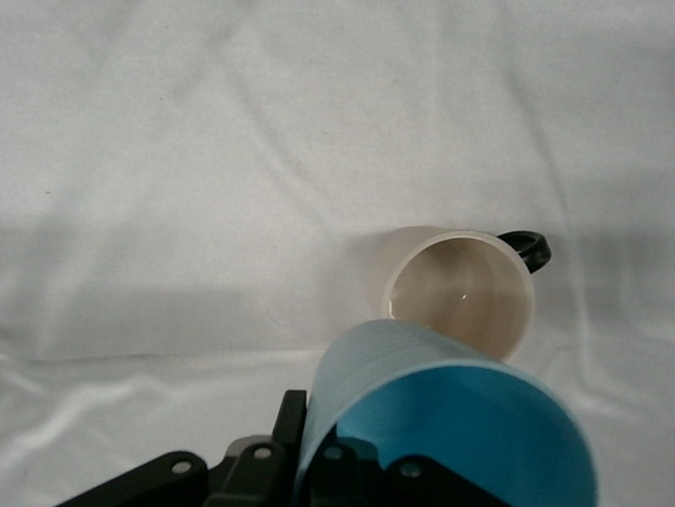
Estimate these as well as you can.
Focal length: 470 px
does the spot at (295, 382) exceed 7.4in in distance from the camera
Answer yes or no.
yes
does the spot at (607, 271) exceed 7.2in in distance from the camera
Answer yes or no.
yes
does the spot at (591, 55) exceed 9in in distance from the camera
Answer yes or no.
yes
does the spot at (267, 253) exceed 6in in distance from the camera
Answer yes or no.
yes
